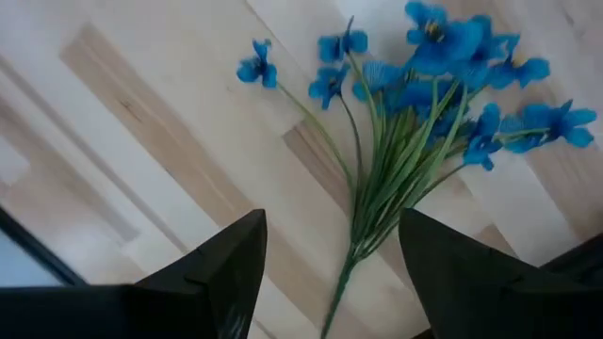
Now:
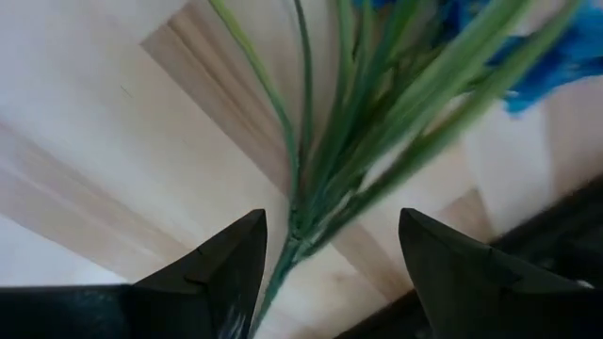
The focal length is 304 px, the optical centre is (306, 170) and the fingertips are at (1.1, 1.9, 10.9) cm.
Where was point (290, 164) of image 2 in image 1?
[351, 199]
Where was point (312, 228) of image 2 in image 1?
[363, 236]
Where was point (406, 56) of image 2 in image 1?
[403, 139]
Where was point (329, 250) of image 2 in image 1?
[380, 262]
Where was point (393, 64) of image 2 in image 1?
[394, 144]
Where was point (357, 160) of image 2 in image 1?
[383, 193]
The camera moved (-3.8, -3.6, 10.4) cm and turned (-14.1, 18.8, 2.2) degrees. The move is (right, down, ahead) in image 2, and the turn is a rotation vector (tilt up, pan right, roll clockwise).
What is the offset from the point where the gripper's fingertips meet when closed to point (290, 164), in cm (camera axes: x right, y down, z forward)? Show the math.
Same point in image 1: (351, 199)
Lens distortion: small
Corrected for the turn = (351, 199) rotated by (14.1, -18.8, -2.2) degrees = (249, 123)
Parallax in x = 249 − 290 = -41 px
Pixels from centre = 249 − 306 = -57 px
Depth = (focal length × move right − pixels from centre × move ahead) ÷ parallax = (304 × (-3.8) − (-57) × 10.4) ÷ (-41) = (-1155.2 − (-592.8)) ÷ (-41) = -562.4 ÷ (-41) = 13.7 cm
Right of the camera = (x − centre x) × depth ÷ focal length = (290 − 306) × 13.7 ÷ 304 = -0.7 cm
Down from the camera = (y − centre y) × depth ÷ focal length = (164 − 170) × 13.7 ÷ 304 = -0.3 cm
From the fingertips = (right, down, depth) − fingertips = (-0.7, -0.3, 13.7) − (1.1, 1.9, 10.9) = (-1.8, -2.2, 2.8) cm
Between the fingers? no
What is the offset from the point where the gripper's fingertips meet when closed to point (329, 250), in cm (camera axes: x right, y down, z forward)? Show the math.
Same point in image 1: (380, 262)
Lens distortion: small
Corrected for the turn = (380, 262) rotated by (14.1, -18.8, -2.2) degrees = (279, 182)
Parallax in y = 182 − 250 = -68 px
Pixels from centre = 182 − 170 = 12 px
Depth = (focal length × move down − pixels from centre × move ahead) ÷ parallax = (304 × (-3.6) − 12 × 10.4) ÷ (-68) = (-1094.4 − 124.8) ÷ (-68) = -1219.2 ÷ (-68) = 17.9 cm
Right of the camera = (x − centre x) × depth ÷ focal length = (329 − 306) × 17.9 ÷ 304 = 1.4 cm
Down from the camera = (y − centre y) × depth ÷ focal length = (250 − 170) × 17.9 ÷ 304 = 4.7 cm
From the fingertips = (right, down, depth) − fingertips = (1.4, 4.7, 17.9) − (1.1, 1.9, 10.9) = (0.3, 2.8, 7.0) cm
Between the fingers? no
